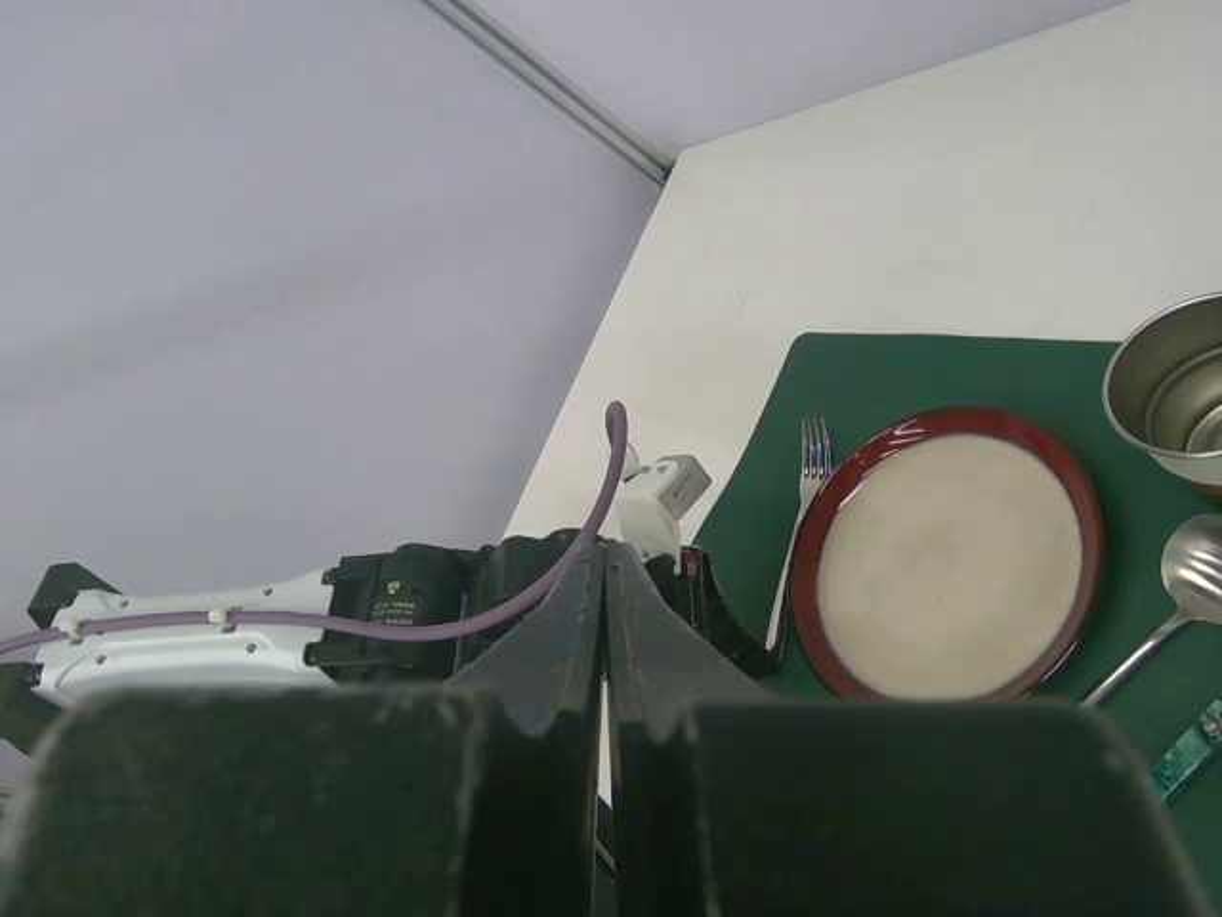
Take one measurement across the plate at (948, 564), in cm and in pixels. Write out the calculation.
True span ≈ 19.6 cm
Edges: (795, 554), (1102, 554)
Span in the image = 1102 - 795 = 307 px
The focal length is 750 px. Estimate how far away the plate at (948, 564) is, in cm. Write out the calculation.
Depth = focal length * true span / span in the image = 750 * 19.6 / 307 = 47.9 cm
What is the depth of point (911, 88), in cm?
66.4
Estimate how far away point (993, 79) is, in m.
0.588
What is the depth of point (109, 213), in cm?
76.3
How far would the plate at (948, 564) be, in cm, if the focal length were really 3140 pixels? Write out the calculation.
Depth = focal length * true span / span in the image = 3140 * 19.6 / 307 = 200.5 cm
